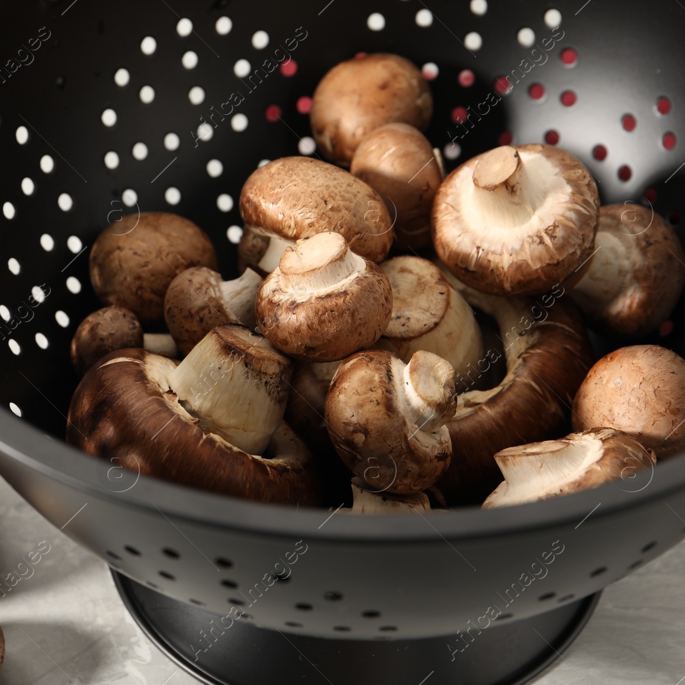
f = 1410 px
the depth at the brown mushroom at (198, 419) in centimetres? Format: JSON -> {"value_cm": 33.8}
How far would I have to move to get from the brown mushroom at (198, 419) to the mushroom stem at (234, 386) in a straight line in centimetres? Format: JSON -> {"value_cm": 1.2}
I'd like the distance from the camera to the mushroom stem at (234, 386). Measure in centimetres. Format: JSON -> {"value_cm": 33.7}
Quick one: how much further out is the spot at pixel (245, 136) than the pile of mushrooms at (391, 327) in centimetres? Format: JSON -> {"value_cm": 7.3}
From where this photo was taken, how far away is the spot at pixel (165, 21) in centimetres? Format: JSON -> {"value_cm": 40.5}
